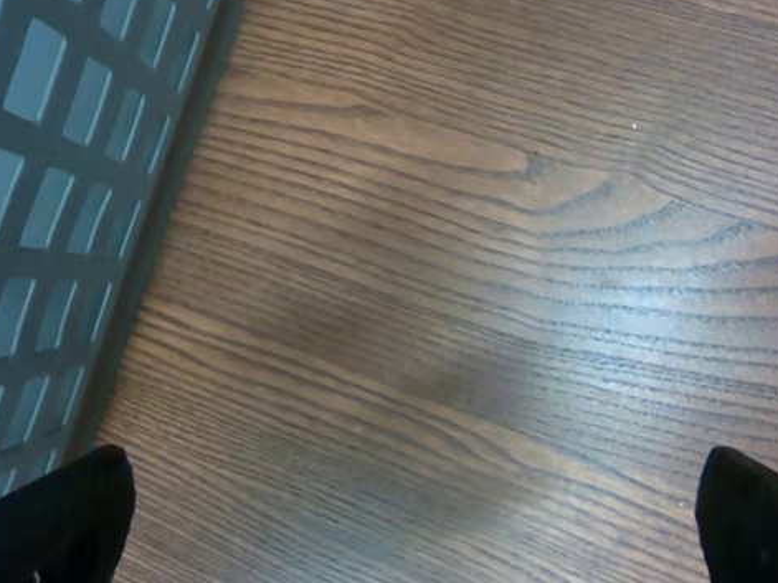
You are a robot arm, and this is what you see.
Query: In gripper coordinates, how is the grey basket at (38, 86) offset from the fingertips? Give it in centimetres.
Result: left: 10.0; up: 5.8; forward: 8.3
